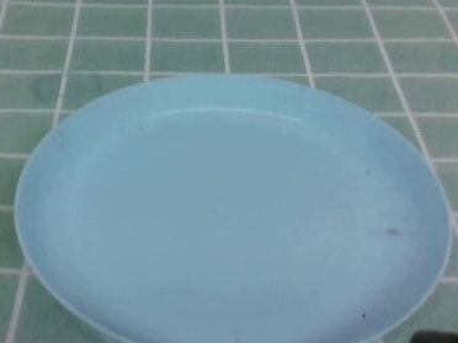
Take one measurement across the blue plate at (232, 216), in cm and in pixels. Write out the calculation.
Actual size ≈ 18.7 cm
Edge pixels: (14, 198), (450, 245)
Size in pixels = √((450 - 14)² + (245 - 198)²) = 439 px
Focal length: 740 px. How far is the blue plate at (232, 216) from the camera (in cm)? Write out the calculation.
Depth = focal length · actual size / size in pixels = 740 · 18.7 / 439 = 31.5 cm
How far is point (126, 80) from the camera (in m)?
0.424
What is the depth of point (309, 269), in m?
0.320
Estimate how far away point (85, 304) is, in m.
0.300
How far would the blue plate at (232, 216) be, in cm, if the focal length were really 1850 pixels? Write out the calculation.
Depth = focal length · actual size / size in pixels = 1850 · 18.7 / 439 = 78.8 cm
